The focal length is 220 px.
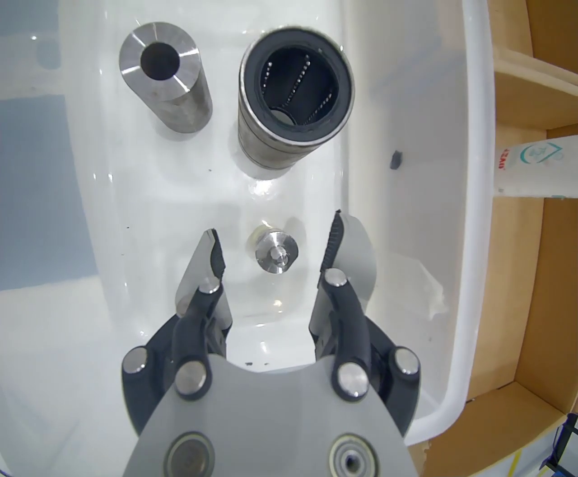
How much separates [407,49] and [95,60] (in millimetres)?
193

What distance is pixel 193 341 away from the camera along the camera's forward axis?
0.221 feet

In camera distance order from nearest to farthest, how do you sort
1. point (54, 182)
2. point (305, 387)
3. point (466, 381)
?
point (305, 387)
point (466, 381)
point (54, 182)

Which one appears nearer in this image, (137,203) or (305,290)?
(137,203)

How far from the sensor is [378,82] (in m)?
0.13

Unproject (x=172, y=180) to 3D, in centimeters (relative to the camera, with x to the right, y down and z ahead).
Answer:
(-7.9, -3.7, 15.3)

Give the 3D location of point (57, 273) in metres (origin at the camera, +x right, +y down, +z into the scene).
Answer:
(-0.163, 0.030, 0.149)

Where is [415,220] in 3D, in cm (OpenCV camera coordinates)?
(6.9, -0.6, 11.1)

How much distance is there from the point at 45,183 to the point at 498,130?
0.38m

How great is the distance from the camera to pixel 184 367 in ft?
0.19

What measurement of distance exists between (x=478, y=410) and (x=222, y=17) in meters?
0.45

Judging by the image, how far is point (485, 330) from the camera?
0.22 meters

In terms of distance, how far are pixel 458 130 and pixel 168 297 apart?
0.20 m

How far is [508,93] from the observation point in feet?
0.42

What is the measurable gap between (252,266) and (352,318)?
4.30 inches

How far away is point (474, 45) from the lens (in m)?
0.07

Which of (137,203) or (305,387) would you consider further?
(137,203)

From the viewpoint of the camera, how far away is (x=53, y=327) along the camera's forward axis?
15.3cm

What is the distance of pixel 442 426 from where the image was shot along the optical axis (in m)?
0.10

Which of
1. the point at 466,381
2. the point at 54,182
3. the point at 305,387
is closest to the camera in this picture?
the point at 305,387

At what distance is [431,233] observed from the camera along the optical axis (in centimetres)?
10.2

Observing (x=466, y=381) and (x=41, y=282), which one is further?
(x=41, y=282)

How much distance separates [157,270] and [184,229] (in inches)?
1.44
